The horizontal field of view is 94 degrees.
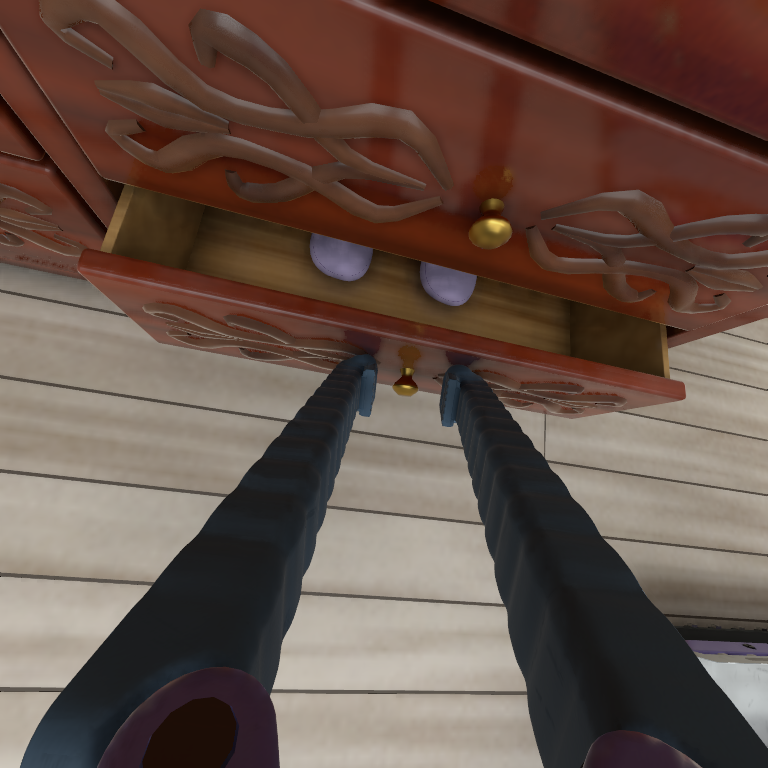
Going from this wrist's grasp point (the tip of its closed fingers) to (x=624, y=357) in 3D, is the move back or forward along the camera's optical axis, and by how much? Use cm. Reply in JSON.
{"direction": "forward", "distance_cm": 7.0}

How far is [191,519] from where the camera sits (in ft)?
1.253

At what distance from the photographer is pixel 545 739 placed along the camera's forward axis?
0.068 metres

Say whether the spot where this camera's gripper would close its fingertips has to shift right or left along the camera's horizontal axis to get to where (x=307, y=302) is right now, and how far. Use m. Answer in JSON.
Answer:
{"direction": "left", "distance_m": 0.075}

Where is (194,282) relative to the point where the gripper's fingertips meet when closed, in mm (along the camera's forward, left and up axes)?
(-69, 145, 70)

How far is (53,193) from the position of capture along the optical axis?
24.6cm

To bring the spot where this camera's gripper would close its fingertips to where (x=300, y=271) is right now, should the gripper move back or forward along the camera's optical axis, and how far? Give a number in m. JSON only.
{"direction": "forward", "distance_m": 0.090}

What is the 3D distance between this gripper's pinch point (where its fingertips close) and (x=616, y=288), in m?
0.173

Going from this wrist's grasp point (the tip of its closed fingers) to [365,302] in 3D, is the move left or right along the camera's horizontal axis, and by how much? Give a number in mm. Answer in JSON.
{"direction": "left", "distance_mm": 42}

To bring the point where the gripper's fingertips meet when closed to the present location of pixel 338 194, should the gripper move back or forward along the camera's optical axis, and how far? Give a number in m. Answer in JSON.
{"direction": "back", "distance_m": 0.094}

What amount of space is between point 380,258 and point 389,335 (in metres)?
0.197

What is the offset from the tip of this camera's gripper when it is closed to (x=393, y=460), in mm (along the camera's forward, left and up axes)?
(145, 9, -93)

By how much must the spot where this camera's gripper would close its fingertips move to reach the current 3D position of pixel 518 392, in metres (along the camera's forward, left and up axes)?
(0.052, -0.113, -0.005)

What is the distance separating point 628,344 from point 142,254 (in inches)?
17.97

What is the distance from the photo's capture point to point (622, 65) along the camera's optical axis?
0.438 feet

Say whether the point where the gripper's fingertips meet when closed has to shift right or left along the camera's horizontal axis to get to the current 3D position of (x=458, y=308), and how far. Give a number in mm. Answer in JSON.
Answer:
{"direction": "right", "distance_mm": 69}

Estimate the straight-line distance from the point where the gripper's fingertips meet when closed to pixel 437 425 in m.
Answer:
0.184

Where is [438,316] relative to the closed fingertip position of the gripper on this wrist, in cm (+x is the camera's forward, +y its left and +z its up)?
(11.9, -4.4, 8.4)

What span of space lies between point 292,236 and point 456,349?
24.8 centimetres

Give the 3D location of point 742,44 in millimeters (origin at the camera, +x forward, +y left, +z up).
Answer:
(123, -125, 118)
